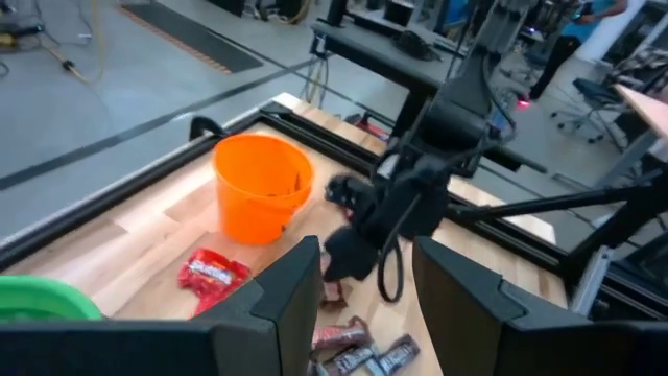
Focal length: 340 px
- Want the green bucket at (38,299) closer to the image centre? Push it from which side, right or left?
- Left.
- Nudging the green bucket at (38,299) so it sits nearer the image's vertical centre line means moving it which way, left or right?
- Right.
